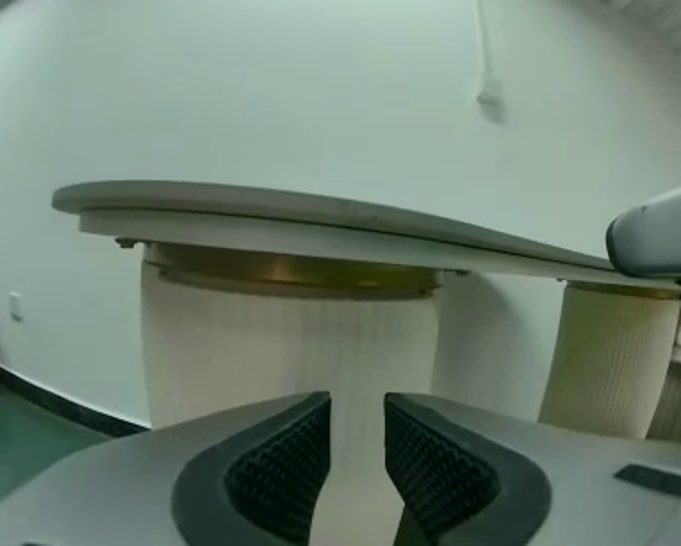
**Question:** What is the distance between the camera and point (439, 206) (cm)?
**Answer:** 74.2 centimetres.

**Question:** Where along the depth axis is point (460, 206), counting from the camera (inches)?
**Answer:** 29.4 inches.

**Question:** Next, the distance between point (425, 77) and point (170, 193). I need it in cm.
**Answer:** 91.8 centimetres.

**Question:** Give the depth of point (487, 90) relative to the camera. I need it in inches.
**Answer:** 27.4 inches.

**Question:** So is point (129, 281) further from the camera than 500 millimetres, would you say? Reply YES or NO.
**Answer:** YES.

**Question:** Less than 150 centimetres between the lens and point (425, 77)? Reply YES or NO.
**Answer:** YES.

